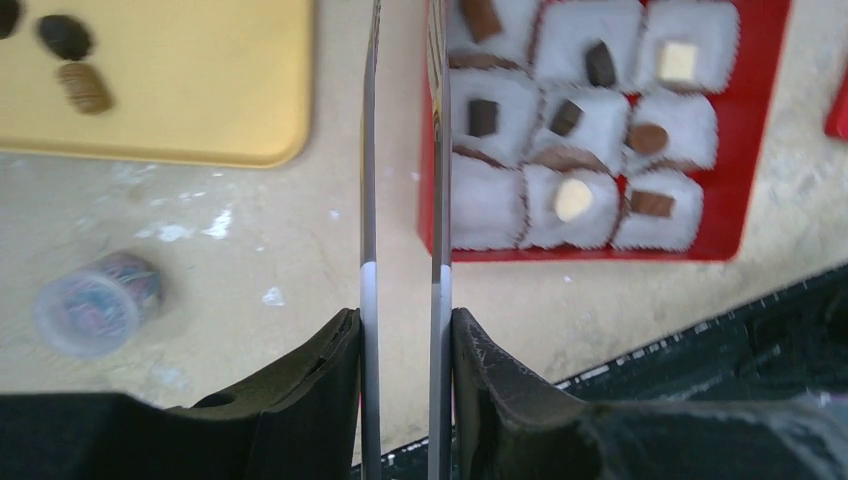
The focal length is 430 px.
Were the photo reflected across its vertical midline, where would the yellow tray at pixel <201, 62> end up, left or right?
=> right
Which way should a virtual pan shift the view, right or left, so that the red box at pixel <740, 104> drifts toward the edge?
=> left
